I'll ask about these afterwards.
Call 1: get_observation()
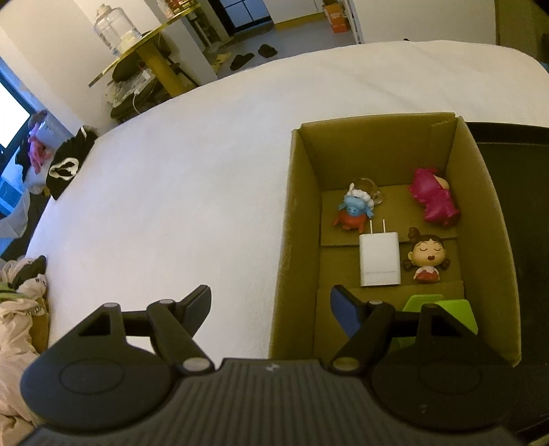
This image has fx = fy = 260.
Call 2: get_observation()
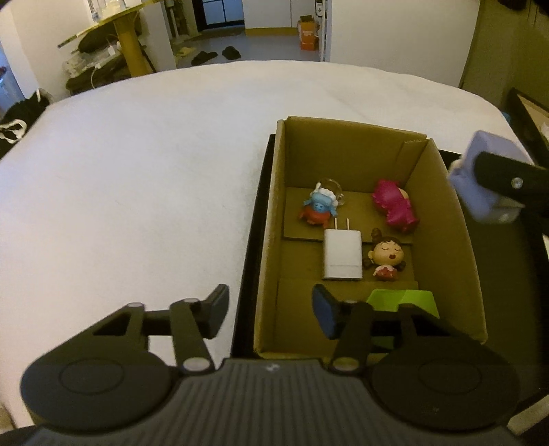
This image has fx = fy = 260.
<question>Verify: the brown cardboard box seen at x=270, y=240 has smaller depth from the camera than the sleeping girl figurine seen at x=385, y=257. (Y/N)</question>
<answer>Y</answer>
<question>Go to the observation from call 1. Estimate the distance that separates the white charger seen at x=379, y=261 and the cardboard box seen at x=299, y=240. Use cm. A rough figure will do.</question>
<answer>about 7 centimetres</answer>
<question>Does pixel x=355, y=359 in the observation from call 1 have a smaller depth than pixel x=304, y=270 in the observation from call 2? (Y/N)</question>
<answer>Y</answer>
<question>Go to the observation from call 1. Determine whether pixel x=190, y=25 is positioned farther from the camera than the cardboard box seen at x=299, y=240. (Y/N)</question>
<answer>Y</answer>
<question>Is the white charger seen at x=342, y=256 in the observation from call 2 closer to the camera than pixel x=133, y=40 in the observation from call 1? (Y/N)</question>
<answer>Y</answer>
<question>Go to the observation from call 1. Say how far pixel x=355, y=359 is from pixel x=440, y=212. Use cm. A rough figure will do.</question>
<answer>about 17 centimetres</answer>
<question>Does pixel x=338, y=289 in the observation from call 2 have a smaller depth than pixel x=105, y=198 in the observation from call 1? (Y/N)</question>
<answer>Y</answer>
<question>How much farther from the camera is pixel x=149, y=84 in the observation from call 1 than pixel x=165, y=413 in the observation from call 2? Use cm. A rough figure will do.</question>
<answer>105 centimetres</answer>
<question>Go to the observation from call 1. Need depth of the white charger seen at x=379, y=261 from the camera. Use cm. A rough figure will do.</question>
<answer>about 19 centimetres</answer>
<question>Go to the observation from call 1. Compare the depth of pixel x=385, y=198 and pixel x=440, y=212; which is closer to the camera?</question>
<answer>pixel x=440, y=212</answer>
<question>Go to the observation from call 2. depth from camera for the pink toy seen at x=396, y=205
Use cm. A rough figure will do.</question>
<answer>about 22 centimetres</answer>
